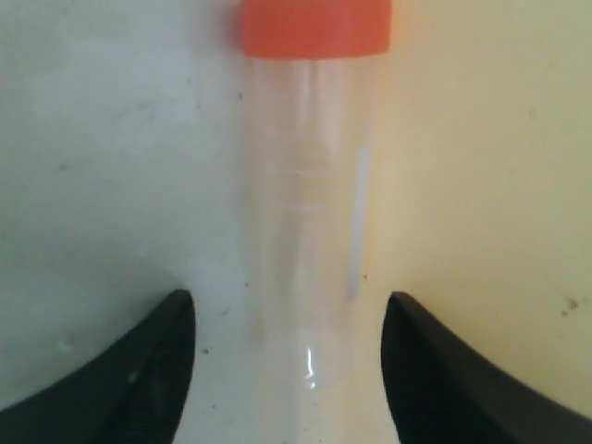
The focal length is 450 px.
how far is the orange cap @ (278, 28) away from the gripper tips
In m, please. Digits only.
0.073
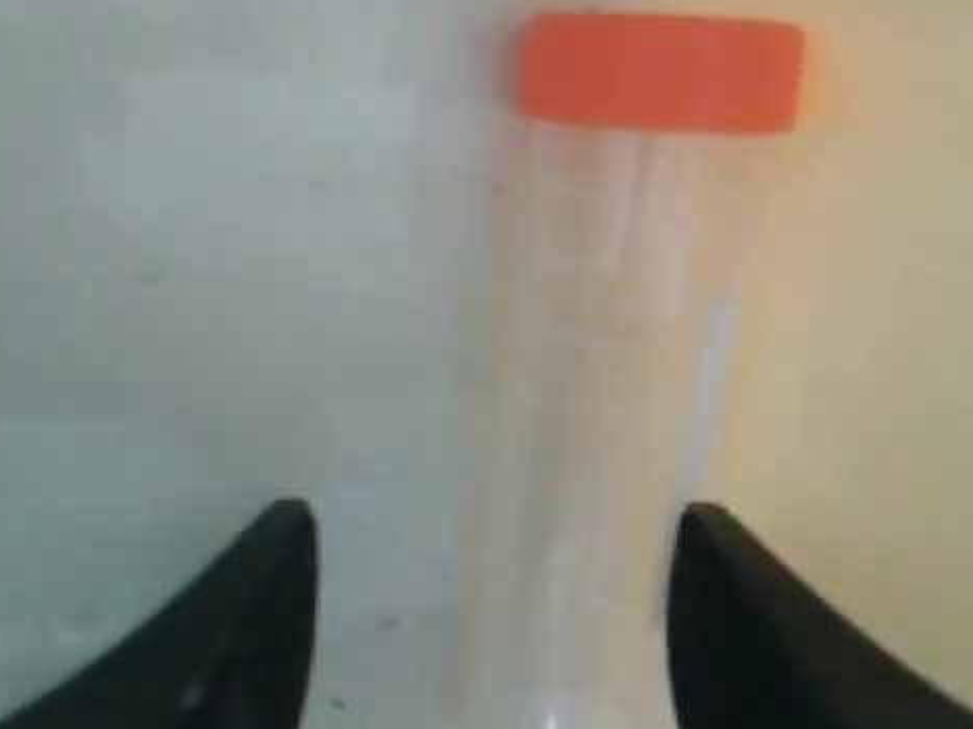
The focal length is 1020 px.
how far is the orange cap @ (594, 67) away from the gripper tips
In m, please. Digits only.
0.060
